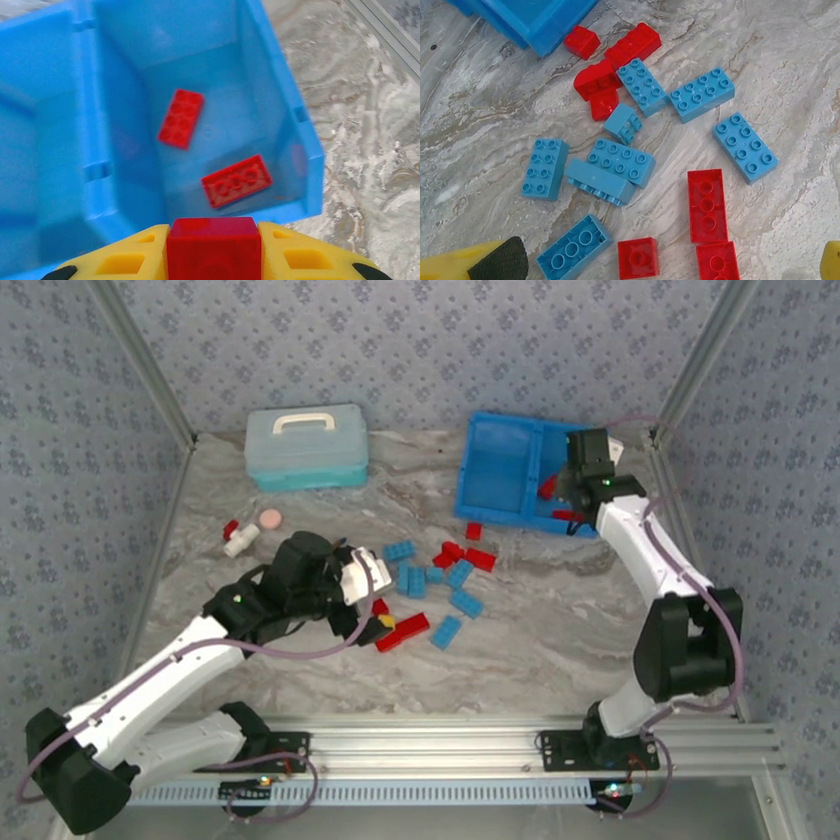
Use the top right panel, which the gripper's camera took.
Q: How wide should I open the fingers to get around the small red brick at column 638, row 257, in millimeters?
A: Best guess: 34 millimeters.
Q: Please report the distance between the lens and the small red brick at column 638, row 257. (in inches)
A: Roughly 10.4 inches from the viewpoint.
